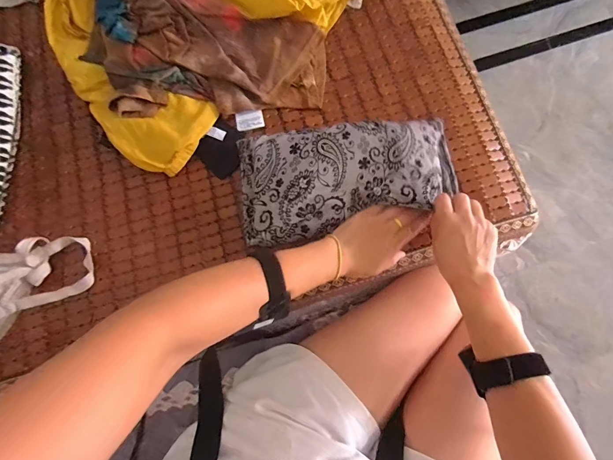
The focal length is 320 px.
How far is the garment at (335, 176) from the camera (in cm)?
46.5
